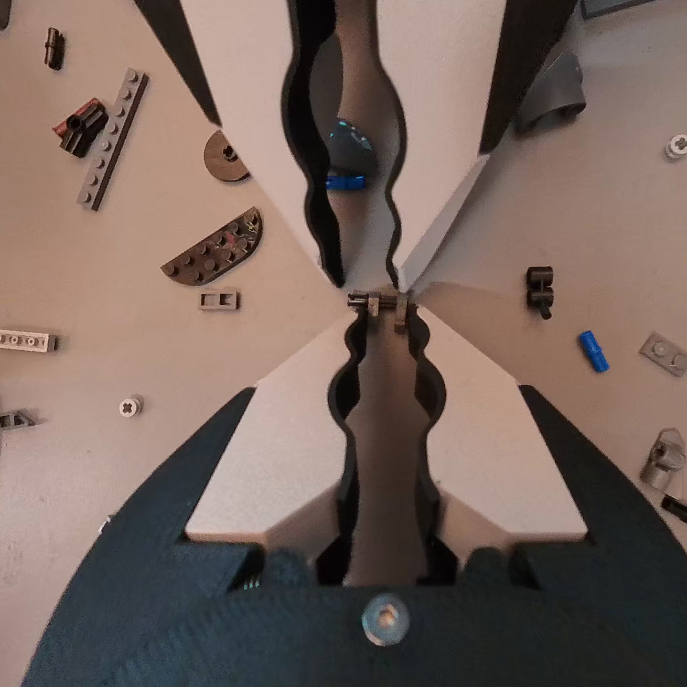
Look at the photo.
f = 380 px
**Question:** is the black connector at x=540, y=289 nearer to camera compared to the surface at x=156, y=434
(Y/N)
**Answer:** Y

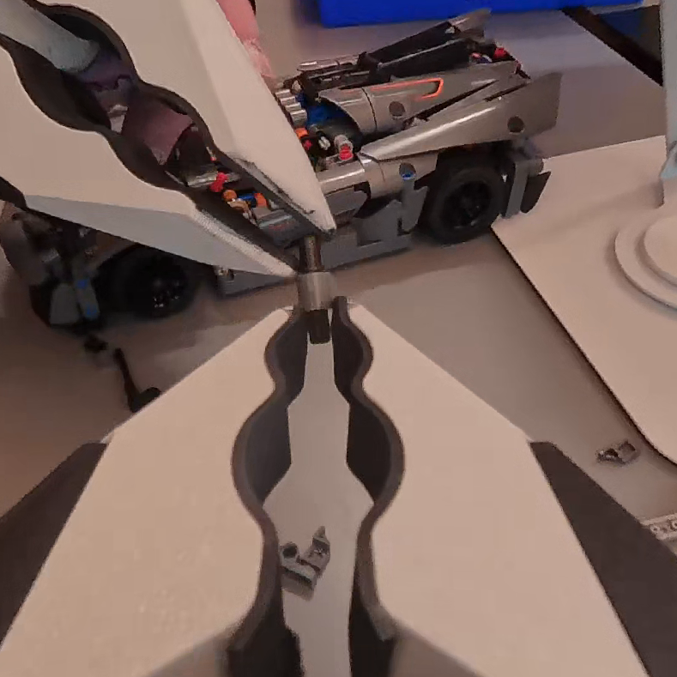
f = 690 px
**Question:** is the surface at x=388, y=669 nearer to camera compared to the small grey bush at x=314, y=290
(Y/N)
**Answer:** Y

